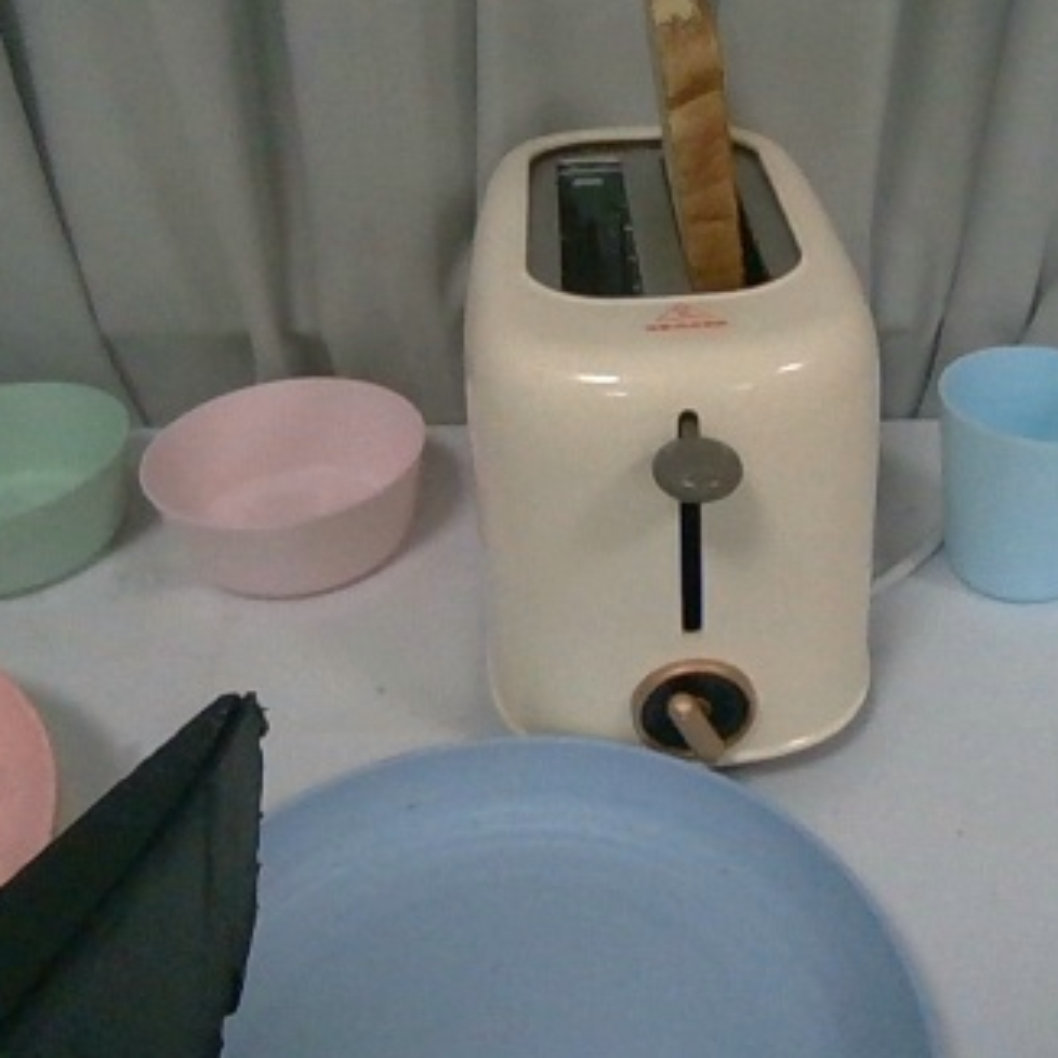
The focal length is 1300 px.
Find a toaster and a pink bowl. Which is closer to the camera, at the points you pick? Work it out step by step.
Toaster: at (673, 442), depth ≈ 35.9 cm
Pink bowl: at (283, 485), depth ≈ 58.8 cm
Depths: 35.9 < 58.8
Closer: toaster
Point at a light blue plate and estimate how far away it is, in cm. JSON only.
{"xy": [543, 955], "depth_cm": 37.3}
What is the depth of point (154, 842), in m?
0.083
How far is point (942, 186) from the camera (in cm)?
55.8
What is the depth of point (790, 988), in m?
0.357
